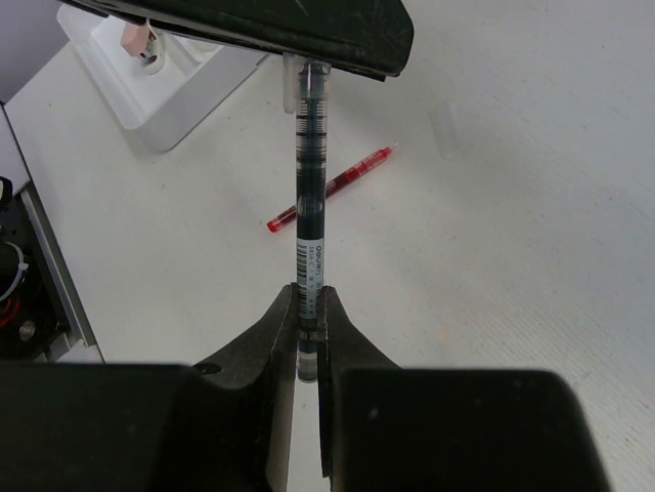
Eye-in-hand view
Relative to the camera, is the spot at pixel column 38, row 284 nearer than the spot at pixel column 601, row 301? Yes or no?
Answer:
No
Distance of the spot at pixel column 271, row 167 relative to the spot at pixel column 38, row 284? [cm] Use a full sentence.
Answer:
The real-world distance between the spot at pixel column 38, row 284 and the spot at pixel column 271, row 167 is approximately 27 centimetres.
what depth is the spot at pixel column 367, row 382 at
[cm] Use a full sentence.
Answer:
The camera's distance to the spot at pixel column 367, row 382 comes out to 4 centimetres.
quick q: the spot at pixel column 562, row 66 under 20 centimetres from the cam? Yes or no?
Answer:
No
